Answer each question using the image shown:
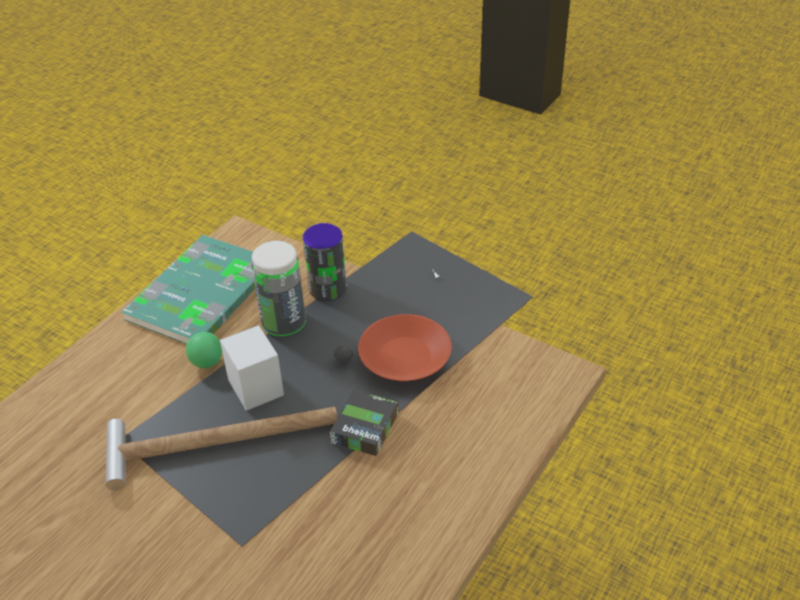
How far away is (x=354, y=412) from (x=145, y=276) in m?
1.43

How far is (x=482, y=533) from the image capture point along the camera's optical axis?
127.4cm

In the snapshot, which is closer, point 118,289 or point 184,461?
point 184,461

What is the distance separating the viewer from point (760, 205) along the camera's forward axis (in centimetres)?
282.7

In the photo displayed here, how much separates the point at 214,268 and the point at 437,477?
58.0 cm

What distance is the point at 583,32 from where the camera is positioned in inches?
143.85

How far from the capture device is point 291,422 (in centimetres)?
139.1

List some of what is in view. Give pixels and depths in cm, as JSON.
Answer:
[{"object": "box", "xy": [252, 367], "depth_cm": 139.2}, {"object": "hammer", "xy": [200, 439], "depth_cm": 137.3}]

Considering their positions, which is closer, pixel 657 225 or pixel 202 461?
pixel 202 461

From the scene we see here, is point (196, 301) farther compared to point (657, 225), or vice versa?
point (657, 225)

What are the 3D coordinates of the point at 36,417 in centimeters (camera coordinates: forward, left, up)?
(144.4, 55.0, -17.8)

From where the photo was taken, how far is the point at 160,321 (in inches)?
61.70

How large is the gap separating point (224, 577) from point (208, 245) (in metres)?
0.67

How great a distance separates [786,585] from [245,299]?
1.22m

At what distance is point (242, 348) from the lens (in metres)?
1.41

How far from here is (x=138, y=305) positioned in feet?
5.24

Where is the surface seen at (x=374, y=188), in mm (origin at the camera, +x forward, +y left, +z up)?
(2936, 78, 343)

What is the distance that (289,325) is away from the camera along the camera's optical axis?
153.8cm
